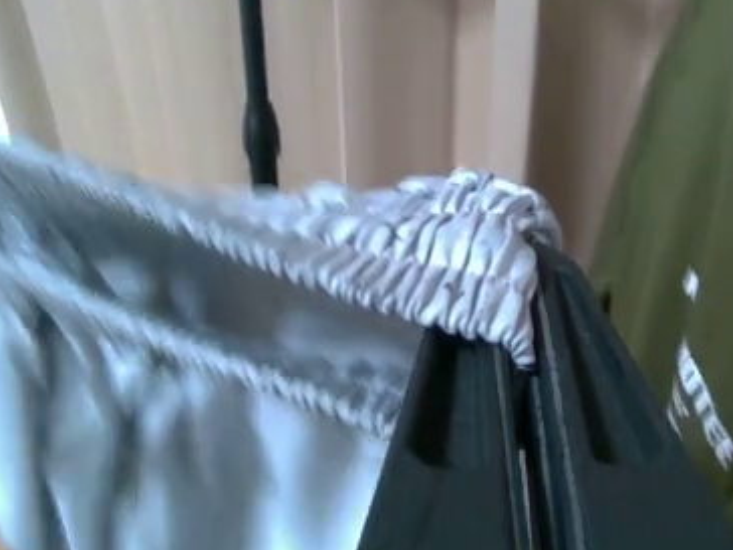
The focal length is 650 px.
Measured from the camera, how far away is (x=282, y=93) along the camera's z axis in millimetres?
754

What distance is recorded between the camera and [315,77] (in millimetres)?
741

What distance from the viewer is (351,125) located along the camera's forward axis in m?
0.739

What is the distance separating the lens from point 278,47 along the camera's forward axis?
72.7cm

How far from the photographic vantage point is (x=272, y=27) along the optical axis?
0.716 metres

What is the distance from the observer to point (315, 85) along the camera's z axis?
74.5 cm
